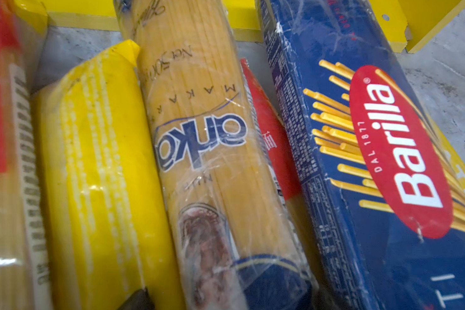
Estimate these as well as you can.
With the yellow-ended pack at [110, 240] as reference, answer right or left: where is the dark blue Barilla pack at [411, 261] in the image? Right
Keeping the red label at [396, 148] where it is, which way must the yellow-ended pack at [110, 240] be moved to reach it, right or left? Right
Does the yellow-ended pack at [110, 240] need to move down or up in the image so that it reaches the red label at [396, 148]? Up
For moving the red label at [396, 148] to the dark blue Barilla pack at [411, 261], state the direction in the image: up or down. Down
